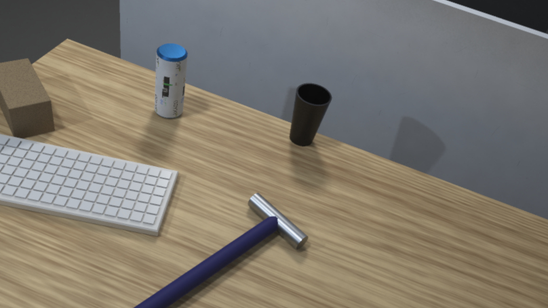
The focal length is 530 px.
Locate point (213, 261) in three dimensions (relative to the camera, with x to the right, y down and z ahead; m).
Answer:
(-0.086, 0.152, 0.742)

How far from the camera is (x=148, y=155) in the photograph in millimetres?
903

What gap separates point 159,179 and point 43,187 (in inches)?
6.72

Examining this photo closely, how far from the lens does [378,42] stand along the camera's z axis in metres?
1.112

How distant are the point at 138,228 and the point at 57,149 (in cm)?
20.8

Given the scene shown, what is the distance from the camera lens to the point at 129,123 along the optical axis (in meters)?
0.952

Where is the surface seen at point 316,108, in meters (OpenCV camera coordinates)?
(0.074, -0.080, 0.920)

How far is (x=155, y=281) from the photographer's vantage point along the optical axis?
28.78 inches

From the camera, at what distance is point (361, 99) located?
121.3 centimetres

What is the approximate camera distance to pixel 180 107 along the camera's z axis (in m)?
0.973

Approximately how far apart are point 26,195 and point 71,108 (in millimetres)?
227

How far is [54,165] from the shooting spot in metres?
0.830

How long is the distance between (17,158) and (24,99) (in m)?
0.098

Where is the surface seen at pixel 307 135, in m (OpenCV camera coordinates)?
(0.062, -0.035, 0.972)

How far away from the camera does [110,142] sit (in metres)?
0.908

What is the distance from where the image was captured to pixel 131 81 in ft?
3.408

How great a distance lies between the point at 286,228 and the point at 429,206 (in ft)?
0.955
